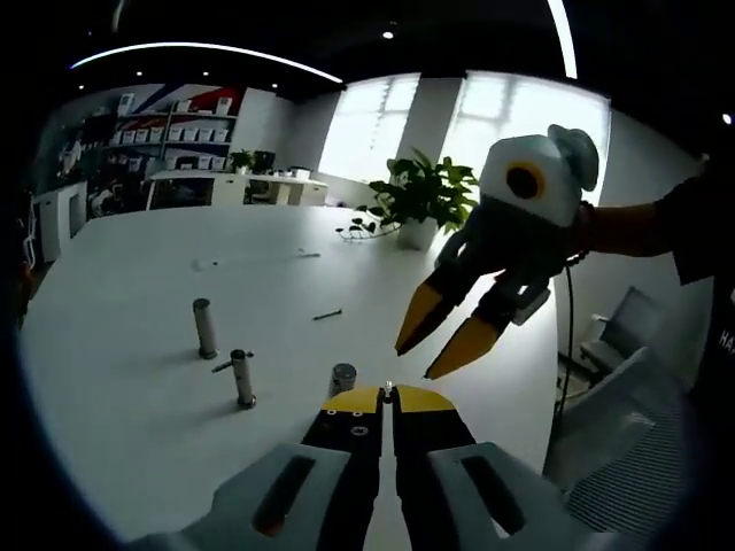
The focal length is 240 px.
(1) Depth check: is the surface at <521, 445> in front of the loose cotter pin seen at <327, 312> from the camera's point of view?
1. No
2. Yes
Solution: 2
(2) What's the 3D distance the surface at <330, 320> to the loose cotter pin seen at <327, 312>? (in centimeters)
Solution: 2.1 cm
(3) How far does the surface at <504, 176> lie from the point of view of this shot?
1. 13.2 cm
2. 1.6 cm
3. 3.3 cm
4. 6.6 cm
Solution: 1
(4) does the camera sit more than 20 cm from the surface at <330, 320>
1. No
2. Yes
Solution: 2
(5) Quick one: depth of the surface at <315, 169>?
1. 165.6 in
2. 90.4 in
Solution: 1
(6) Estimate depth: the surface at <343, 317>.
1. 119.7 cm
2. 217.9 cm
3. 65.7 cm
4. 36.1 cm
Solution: 4
